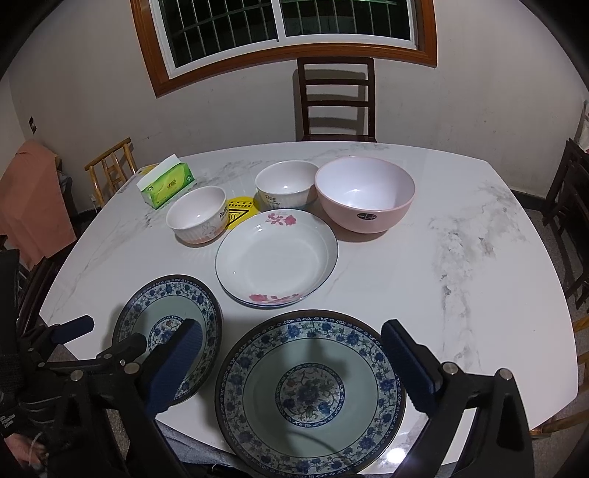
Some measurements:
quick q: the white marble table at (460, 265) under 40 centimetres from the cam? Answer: yes
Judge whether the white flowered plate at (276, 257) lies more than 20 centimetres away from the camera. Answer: yes
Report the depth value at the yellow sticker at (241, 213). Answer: 42.0 centimetres
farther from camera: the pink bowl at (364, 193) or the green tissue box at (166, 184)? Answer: the green tissue box
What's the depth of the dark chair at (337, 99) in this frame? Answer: 92.9 centimetres
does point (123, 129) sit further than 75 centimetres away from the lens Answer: yes
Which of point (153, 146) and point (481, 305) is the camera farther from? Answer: point (153, 146)
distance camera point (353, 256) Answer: 32.0 centimetres
